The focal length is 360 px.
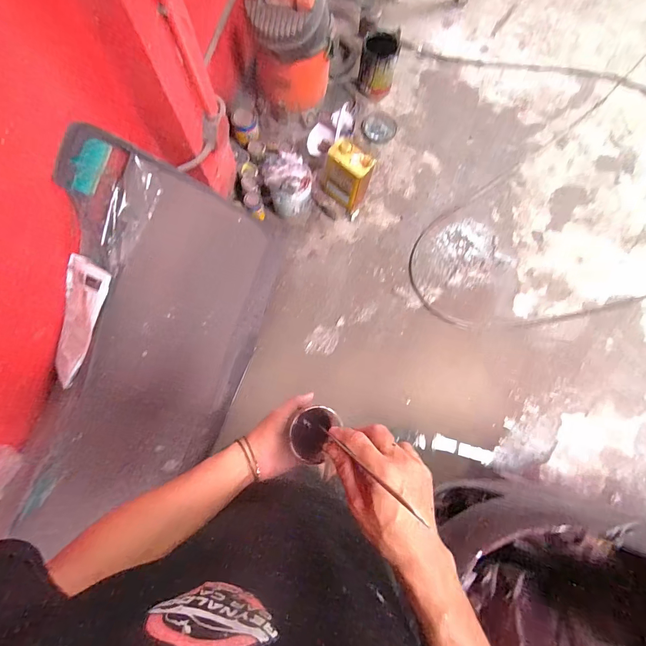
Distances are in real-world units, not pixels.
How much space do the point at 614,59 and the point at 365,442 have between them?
201.3 cm

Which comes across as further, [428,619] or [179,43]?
[179,43]

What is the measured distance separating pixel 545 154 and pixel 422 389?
1.113m

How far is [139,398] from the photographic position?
3.646 feet

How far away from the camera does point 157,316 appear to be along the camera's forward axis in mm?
1100

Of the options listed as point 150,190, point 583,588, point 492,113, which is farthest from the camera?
point 492,113

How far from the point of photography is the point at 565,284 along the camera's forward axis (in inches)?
55.93

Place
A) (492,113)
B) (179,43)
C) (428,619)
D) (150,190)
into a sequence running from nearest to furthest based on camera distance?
(428,619) → (179,43) → (150,190) → (492,113)

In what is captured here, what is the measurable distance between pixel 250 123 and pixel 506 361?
1357 millimetres

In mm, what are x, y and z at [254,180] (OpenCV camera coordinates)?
(-267, -552, 1396)

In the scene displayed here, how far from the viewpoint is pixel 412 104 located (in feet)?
5.091

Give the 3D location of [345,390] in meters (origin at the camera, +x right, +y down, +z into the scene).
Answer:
(0.090, 0.268, 1.427)

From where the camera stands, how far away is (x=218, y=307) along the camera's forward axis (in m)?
1.268

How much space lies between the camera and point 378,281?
147.3 cm

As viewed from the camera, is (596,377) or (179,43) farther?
(596,377)

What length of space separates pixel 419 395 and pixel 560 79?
1465mm

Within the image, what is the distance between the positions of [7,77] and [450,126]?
1.483 metres

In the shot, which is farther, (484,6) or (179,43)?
(484,6)

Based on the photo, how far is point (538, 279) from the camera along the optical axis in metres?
1.439

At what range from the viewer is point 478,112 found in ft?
5.059

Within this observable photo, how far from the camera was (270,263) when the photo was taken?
1.390 metres

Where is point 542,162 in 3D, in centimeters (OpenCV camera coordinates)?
(91.8, -67.2, 150.0)

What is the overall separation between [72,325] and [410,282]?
1143 millimetres
